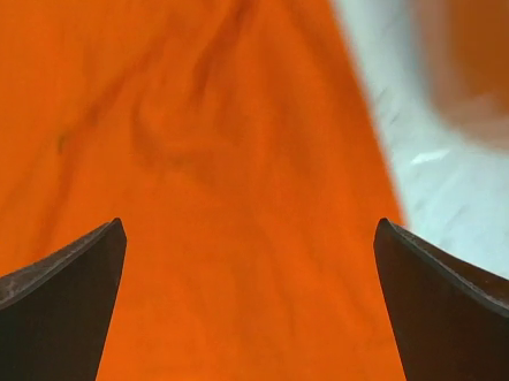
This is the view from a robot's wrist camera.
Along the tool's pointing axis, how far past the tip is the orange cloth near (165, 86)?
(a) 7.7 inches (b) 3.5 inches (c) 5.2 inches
a
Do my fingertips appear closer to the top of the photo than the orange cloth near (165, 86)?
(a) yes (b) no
b
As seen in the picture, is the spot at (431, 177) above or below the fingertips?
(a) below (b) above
b
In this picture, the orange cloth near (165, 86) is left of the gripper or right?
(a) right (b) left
b
